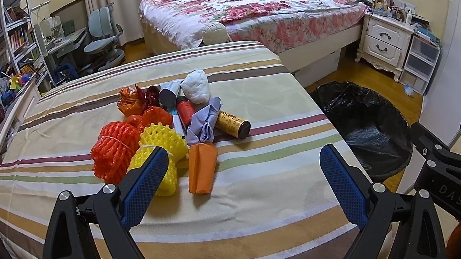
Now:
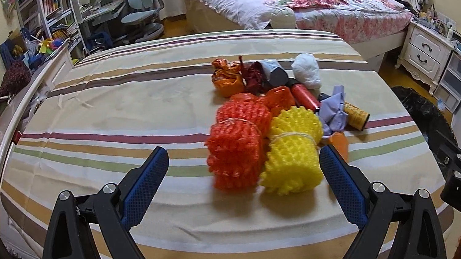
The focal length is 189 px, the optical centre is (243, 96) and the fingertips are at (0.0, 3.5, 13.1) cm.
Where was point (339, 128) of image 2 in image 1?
[204, 139]
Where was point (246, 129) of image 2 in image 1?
[110, 145]
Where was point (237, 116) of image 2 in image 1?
[107, 134]
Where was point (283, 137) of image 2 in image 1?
[139, 149]
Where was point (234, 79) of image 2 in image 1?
[133, 104]
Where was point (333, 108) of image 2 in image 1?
[201, 120]
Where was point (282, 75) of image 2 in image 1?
[169, 95]
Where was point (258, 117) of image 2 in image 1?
[123, 134]
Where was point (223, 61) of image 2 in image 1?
[125, 89]
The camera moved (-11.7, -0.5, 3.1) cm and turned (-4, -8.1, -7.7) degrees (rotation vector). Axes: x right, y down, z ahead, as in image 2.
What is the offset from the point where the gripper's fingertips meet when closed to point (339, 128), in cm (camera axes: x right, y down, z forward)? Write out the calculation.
Same point in image 1: (204, 139)
Lens distortion: too large to triangulate
Depth by eye ≈ 17.4 cm
Right of the camera ≈ 9.9 cm
Down from the camera ≈ 3.3 cm
Offset = (right, down, depth) − fingertips = (9.9, 3.3, 17.4) − (0.0, 3.5, 13.1) = (9.9, -0.2, 4.3) cm
Between the fingers? no
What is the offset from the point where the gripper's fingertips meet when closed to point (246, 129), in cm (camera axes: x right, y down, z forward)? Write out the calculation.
Same point in image 1: (110, 145)
Lens distortion: too large to triangulate
Depth by eye ≈ 13.7 cm
Right of the camera = (x − centre x) × depth ÷ focal length = (246 − 243) × 13.7 ÷ 189 = 0.2 cm
Down from the camera = (y − centre y) × depth ÷ focal length = (129 − 96) × 13.7 ÷ 189 = 2.4 cm
Offset = (right, down, depth) − fingertips = (0.2, 2.4, 13.7) − (0.0, 3.5, 13.1) = (0.2, -1.1, 0.6) cm
Between the fingers? maybe
